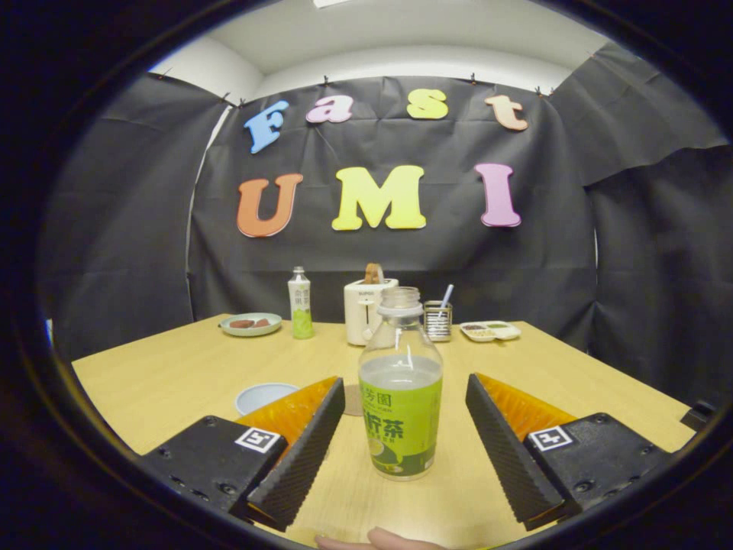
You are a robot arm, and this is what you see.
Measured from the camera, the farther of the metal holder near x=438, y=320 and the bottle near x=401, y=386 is the metal holder.
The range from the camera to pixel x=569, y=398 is 8.4 in.
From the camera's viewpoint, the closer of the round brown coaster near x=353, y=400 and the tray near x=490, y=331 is the round brown coaster.
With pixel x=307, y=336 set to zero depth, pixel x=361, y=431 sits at -14.6 in.
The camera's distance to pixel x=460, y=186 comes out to 31.3 in.
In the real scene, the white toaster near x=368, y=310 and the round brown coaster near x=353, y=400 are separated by 9.9 in, point to point.
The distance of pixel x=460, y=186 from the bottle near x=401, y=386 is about 33.9 in.
